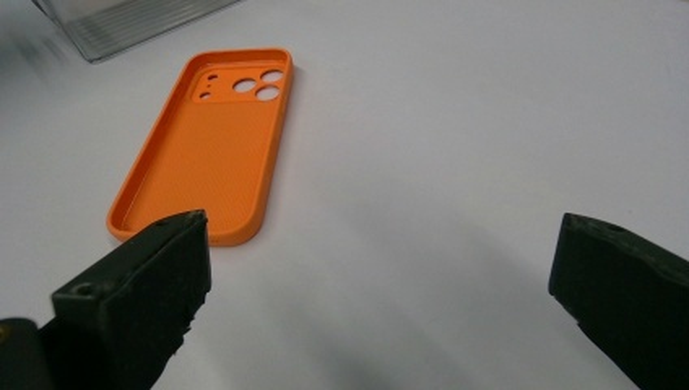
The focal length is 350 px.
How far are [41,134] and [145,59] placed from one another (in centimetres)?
9.5

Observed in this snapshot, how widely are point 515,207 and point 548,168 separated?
0.110 feet

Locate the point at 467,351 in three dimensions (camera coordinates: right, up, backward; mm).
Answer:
(46, -59, -131)

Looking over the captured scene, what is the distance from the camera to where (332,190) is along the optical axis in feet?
0.604

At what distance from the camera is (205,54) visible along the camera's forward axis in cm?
25.4

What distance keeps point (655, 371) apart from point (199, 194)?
18.3 cm

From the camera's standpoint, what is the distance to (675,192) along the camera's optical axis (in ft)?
0.548

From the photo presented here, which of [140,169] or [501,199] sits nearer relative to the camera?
[501,199]

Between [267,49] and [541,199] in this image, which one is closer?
[541,199]

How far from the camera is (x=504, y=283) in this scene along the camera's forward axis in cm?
14.6

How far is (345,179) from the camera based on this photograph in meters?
0.188

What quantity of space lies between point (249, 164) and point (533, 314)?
153 mm

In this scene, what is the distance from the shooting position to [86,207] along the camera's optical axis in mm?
190

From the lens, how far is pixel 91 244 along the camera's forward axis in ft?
0.573

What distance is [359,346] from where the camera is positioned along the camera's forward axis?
0.135 meters

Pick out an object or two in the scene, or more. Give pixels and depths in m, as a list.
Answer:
- orange phone case (210,147): 0.207 m

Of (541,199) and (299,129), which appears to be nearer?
(541,199)

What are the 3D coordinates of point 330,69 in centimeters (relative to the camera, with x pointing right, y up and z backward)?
(-1.0, 9.0, -25.4)
